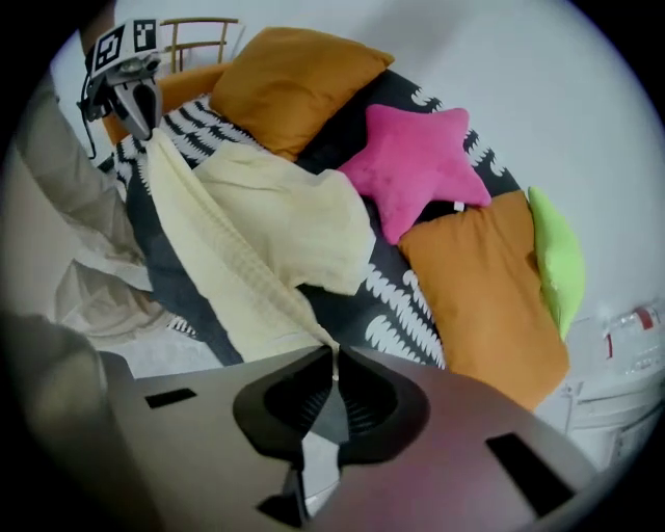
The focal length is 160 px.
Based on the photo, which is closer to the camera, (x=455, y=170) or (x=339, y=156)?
(x=455, y=170)

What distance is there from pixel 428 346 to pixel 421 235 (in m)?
0.232

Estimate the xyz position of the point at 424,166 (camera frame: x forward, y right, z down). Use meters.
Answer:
(0.244, 0.174, -0.196)

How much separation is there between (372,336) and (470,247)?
0.252 m

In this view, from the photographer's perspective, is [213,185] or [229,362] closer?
[229,362]

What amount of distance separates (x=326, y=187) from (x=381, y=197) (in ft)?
0.416

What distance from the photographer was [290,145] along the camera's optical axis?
31.1 cm

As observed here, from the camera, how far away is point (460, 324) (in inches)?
9.31

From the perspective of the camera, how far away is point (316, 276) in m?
0.229

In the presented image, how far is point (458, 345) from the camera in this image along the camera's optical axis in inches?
9.31

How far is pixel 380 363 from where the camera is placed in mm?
78

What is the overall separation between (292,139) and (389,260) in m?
0.357

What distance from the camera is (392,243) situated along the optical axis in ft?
1.111

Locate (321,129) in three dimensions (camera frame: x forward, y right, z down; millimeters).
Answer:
(324, -30, -359)

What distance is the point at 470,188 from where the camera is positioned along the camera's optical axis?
0.240 meters

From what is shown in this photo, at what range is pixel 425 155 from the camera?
0.772ft

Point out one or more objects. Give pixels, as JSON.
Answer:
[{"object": "shorts", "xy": [261, 248]}]

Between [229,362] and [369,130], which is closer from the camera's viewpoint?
[229,362]
